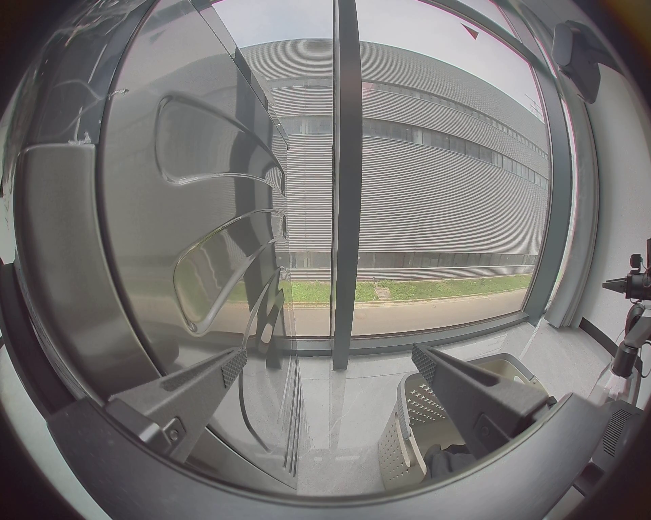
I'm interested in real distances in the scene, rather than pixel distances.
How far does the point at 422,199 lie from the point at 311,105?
57.2 centimetres

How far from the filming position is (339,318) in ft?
2.093

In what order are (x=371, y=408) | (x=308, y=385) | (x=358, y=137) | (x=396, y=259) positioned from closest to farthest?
(x=358, y=137) → (x=371, y=408) → (x=308, y=385) → (x=396, y=259)

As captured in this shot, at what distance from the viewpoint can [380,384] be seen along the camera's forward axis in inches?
23.56

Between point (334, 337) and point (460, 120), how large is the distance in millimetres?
1096

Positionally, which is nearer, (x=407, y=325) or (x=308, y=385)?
(x=308, y=385)

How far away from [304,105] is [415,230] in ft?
2.175

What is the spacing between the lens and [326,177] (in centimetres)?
60.1

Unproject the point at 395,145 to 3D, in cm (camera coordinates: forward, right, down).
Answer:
(57.4, 27.1, -44.1)

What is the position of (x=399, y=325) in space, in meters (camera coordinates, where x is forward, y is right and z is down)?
(0.830, 0.381, 0.336)

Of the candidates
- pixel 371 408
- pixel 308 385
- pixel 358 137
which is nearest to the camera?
pixel 358 137

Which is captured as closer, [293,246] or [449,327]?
[293,246]

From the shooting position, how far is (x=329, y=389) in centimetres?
58.9

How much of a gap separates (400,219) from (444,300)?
21.02 inches

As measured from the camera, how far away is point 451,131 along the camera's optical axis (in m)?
0.544

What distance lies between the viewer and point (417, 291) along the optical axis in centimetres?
79.6

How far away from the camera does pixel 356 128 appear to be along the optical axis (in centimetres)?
43.4

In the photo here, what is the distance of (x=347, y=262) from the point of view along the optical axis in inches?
22.33

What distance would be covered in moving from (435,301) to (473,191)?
0.582 meters

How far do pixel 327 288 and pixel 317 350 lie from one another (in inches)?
12.32

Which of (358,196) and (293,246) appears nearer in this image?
(358,196)

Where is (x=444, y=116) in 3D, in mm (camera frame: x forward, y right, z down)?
(521, 503, -604)

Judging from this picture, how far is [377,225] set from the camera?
68.3 cm
